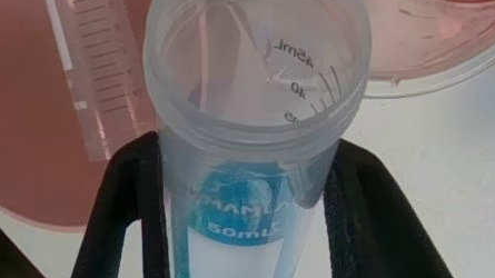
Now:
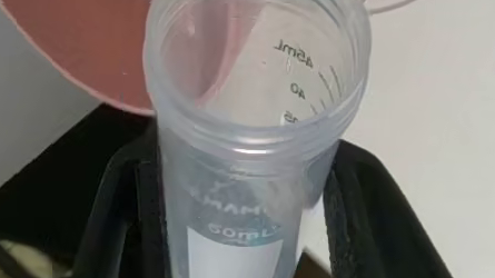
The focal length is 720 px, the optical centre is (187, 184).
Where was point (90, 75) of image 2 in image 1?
[4, 177]
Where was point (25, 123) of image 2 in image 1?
out of view
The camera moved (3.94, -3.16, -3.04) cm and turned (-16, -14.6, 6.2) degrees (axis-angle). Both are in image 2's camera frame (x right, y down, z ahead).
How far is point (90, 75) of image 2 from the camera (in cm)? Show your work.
Match in image 1: (4, 177)
Lens distortion: small
With the camera's turn undone = (4, 177) rotated by (16, 14.6, -6.2) degrees = (178, -17)
Parallax in y = -17 - 75 = -92 px
Pixels from centre = -17 - 184 = -201 px
Depth = (focal length · move down - pixels from centre · move ahead) / parallax = (720 · (-3.16) - (-201) · (-3.04)) / (-92) = (-2275.2 - 611.04) / (-92) = -2886.24 / (-92) = 31.4 cm
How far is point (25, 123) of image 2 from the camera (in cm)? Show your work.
Match in image 1: out of view, so can't triangulate
Depth ≈ 72.0 cm
